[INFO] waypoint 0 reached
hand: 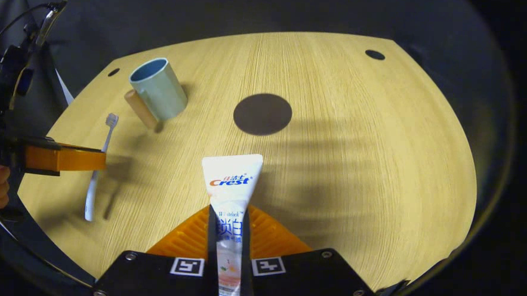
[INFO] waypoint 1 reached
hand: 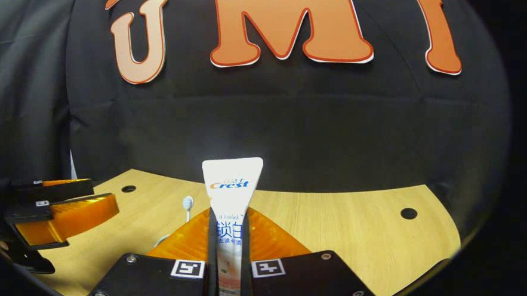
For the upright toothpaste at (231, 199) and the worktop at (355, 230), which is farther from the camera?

the worktop

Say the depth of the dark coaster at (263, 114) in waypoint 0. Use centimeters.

32.0 cm

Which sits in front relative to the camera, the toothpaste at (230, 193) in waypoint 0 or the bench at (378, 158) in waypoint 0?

the toothpaste

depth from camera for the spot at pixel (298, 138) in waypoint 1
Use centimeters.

43.3 cm

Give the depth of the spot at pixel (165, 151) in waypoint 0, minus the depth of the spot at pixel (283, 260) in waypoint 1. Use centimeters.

22.0 cm

